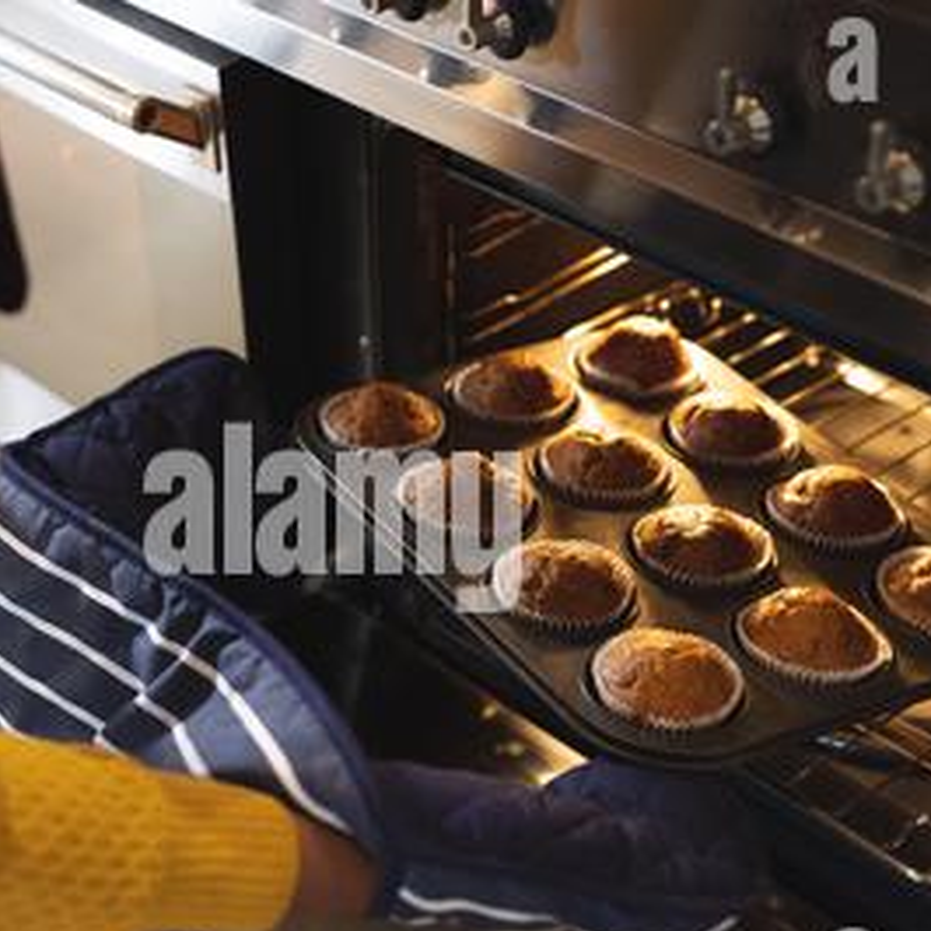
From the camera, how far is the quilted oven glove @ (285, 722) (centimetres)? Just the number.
124.7
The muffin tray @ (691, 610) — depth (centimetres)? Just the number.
143.7
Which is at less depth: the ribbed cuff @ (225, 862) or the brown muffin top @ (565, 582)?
ribbed cuff
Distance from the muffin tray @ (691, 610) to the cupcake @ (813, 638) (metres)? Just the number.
0.069
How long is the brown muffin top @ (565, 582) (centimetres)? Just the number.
6.6
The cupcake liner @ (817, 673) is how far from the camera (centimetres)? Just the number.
138.2
